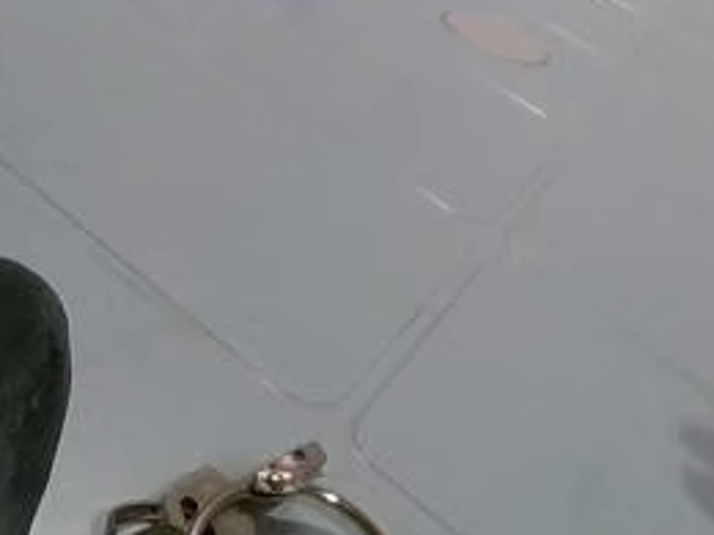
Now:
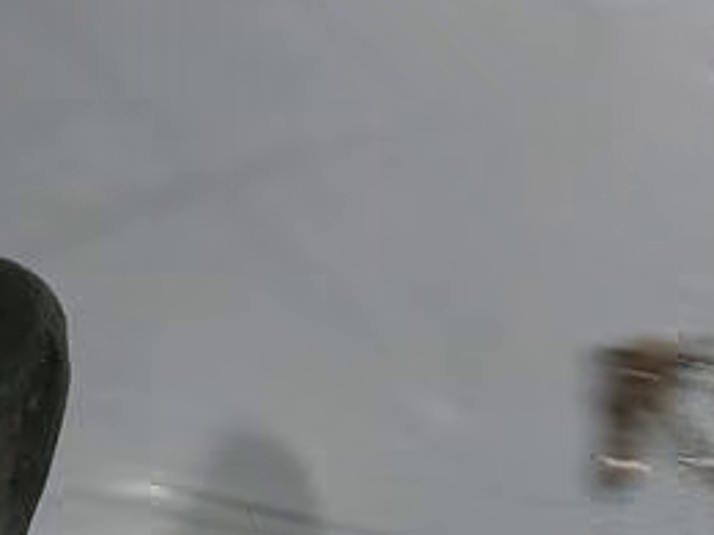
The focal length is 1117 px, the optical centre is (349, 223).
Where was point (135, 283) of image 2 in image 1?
out of view
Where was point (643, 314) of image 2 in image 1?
[199, 426]
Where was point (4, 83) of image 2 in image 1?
out of view
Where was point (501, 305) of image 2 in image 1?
out of view
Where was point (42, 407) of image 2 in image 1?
on the gripper
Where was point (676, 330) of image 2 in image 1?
[249, 442]
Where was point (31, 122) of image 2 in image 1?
out of view
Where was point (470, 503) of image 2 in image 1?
out of view
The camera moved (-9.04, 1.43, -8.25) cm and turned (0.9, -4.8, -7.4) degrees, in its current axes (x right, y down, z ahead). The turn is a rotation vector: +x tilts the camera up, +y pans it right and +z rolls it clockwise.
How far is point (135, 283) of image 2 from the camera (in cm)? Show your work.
Match in image 1: out of view, so can't triangulate
Depth ≈ 20.8 cm
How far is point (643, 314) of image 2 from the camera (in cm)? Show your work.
Match in image 1: (199, 426)
Lens distortion: small
Without the rotation = (199, 426) rotated by (-0.9, 4.8, 7.4) degrees = (267, 427)
Parallax in x = 267 - 643 = -376 px
Pixels from centre = 267 - 349 = -82 px
Depth = (focal length × move right - pixels from centre × move ahead) / parallax = (1117 × (-9.04) - (-82) × (-8.25)) / (-376) = (-10097.68 - 676.5) / (-376) = -10774.18 / (-376) = 28.7 cm
